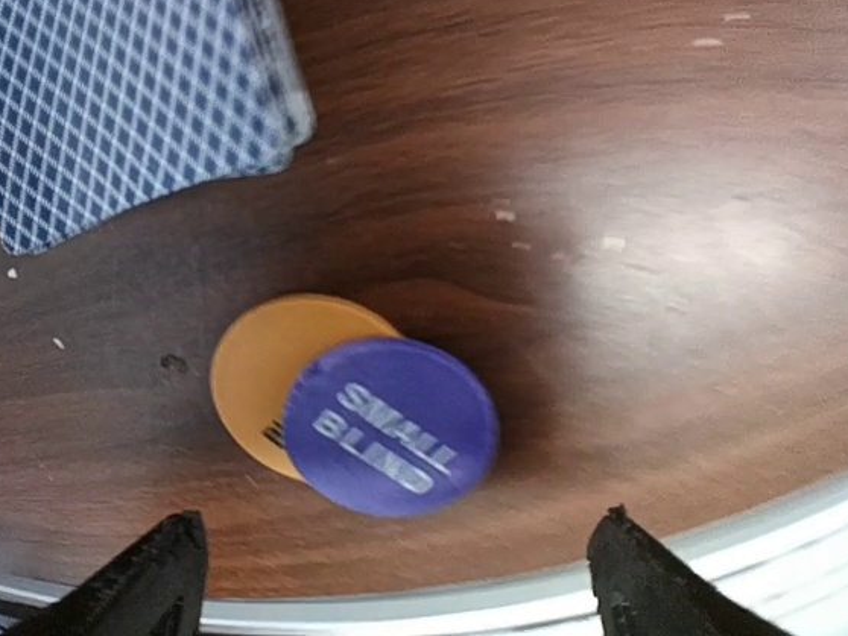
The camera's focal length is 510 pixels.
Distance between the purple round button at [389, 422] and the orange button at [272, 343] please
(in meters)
0.029 m
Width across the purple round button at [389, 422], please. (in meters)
0.046 m
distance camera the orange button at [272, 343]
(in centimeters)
10.4 cm
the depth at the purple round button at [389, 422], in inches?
4.1 in
